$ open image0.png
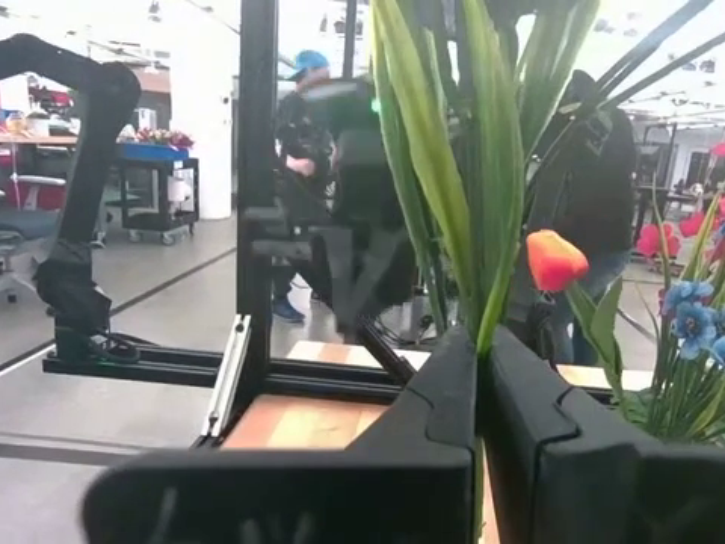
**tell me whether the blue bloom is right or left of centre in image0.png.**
right

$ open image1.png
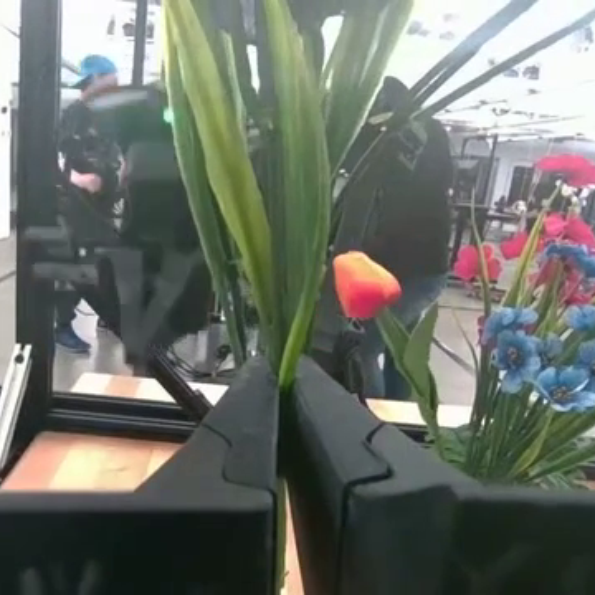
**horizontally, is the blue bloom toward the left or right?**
right

